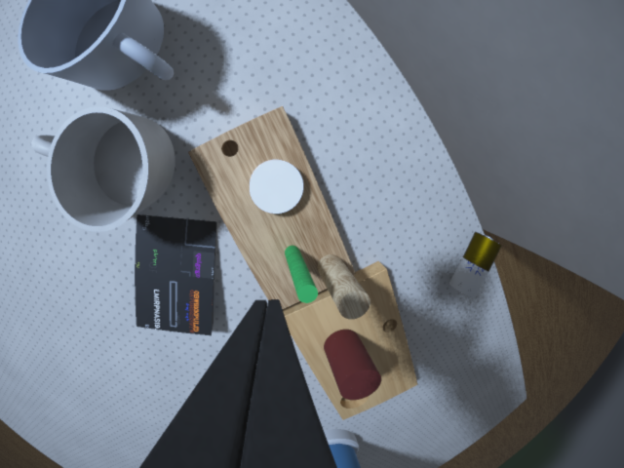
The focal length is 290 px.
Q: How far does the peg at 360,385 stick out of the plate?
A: 2.2 inches
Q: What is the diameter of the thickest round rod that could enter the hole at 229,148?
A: 0.5 inches
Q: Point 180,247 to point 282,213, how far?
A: 3.5 inches
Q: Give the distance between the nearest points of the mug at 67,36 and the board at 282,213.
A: 2.0 inches
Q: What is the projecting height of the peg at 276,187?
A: 0.4 inches
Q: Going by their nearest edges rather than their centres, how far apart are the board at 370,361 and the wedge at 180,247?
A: 2.3 inches
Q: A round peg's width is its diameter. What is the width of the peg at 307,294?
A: 0.5 inches
